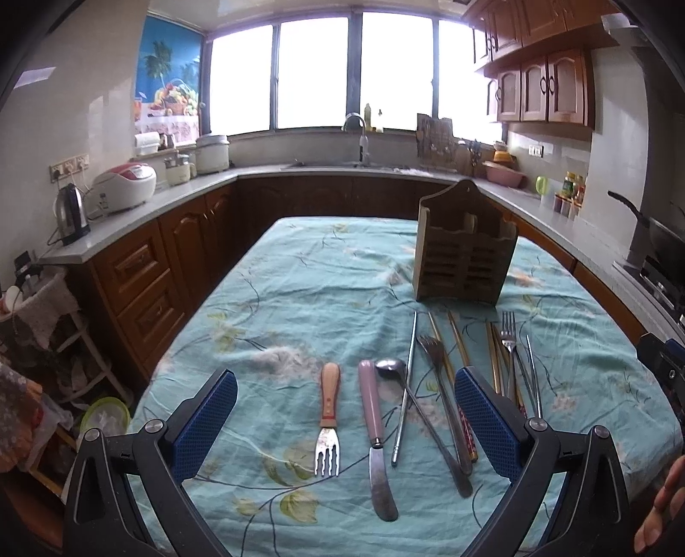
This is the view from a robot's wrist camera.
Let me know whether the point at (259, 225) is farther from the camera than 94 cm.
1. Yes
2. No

1

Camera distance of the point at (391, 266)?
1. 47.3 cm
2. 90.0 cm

1

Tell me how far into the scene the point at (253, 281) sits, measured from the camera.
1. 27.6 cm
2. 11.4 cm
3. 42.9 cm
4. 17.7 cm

3

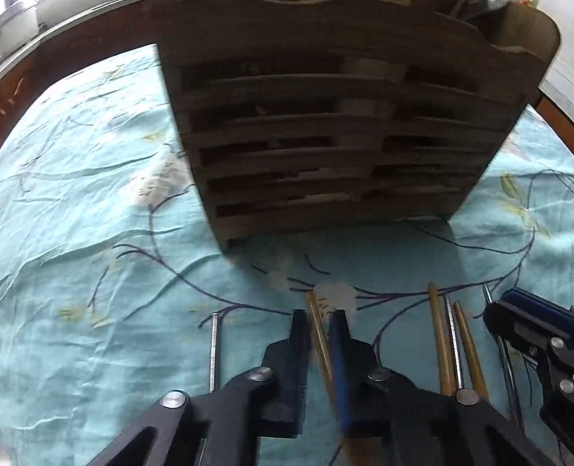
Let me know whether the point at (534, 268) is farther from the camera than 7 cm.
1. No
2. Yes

2

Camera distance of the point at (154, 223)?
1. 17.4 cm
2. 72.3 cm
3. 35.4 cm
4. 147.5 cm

1

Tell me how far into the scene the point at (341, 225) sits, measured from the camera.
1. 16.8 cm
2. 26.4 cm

1

